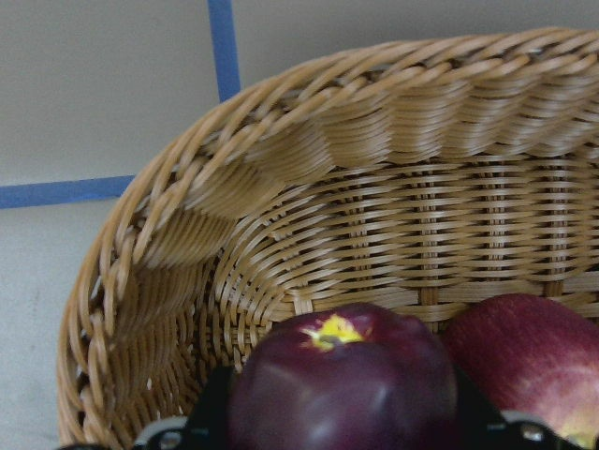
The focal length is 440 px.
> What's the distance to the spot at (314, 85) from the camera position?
13.4 cm.
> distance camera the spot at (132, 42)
18.0 cm.
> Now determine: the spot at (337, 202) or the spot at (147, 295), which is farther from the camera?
The spot at (337, 202).
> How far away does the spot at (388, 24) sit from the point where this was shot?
19.3 cm.
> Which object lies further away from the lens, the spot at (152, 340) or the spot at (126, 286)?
The spot at (152, 340).
